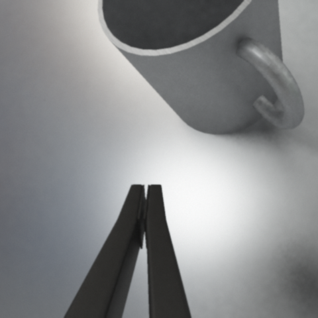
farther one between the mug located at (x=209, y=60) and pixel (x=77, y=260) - Pixel (x=77, y=260).
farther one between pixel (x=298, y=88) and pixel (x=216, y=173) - Pixel (x=216, y=173).
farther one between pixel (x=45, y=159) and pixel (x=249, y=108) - Pixel (x=45, y=159).
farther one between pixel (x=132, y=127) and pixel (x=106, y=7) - Pixel (x=132, y=127).
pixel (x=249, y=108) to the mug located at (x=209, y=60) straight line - 67 millimetres.
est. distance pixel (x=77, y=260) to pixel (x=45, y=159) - 107 millimetres.
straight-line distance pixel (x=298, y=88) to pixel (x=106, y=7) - 111 millimetres.
